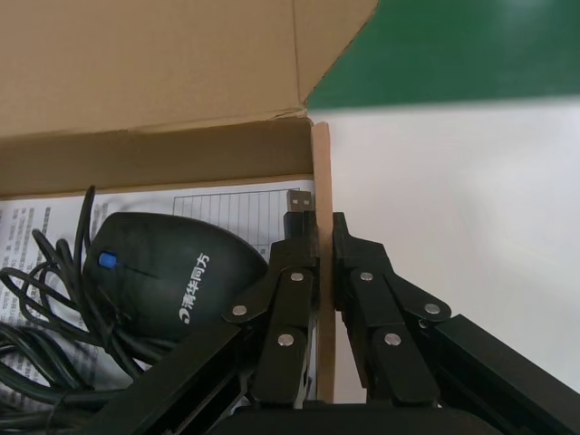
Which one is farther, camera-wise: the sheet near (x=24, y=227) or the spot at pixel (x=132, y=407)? sheet near (x=24, y=227)
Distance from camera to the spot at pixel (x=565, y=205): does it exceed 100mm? yes
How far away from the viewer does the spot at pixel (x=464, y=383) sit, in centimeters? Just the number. 8.8
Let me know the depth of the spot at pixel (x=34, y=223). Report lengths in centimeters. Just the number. 22.7
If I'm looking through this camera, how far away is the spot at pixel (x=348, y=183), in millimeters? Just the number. 257
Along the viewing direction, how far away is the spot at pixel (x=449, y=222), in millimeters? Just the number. 235
